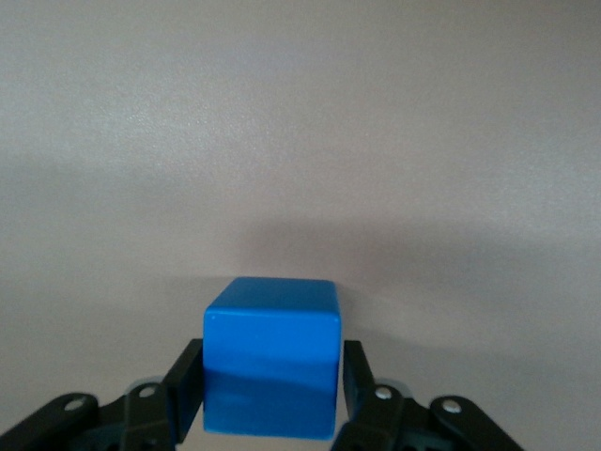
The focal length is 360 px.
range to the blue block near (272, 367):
132 mm
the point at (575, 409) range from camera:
176 mm
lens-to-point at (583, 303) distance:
171 mm
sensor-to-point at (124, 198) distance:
174 mm
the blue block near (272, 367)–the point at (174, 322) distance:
71 mm
